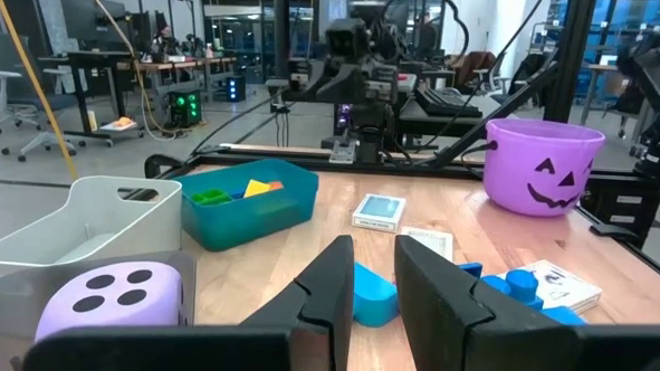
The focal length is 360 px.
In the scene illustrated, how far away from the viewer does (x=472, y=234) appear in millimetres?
516

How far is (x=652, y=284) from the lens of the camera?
0.403m

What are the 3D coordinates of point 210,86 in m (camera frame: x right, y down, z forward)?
(-1.697, -1.406, 5.166)

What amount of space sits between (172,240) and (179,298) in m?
0.193

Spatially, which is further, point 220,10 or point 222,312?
point 220,10

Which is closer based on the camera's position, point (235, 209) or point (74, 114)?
point (235, 209)

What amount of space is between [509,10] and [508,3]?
84 mm

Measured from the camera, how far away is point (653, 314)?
357 mm

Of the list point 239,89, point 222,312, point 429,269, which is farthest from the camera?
point 239,89

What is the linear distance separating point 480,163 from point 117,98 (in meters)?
4.650

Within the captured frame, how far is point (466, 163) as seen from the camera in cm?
77.0

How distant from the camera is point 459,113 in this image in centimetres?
100.2

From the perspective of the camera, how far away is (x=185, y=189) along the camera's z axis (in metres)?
0.522

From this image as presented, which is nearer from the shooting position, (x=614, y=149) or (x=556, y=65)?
(x=556, y=65)

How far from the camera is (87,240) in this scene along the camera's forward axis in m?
0.463

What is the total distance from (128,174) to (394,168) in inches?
116.91

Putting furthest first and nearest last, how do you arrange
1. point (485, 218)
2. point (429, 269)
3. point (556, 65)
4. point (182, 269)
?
point (556, 65)
point (485, 218)
point (182, 269)
point (429, 269)

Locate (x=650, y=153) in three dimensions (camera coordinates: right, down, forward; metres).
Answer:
(0.633, -0.063, 0.693)

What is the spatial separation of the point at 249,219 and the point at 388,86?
0.275m

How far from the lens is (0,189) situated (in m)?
2.870

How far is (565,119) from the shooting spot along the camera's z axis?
2.211 feet

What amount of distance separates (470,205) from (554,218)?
129 mm

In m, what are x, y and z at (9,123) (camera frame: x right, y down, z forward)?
(-3.803, -0.736, 4.334)
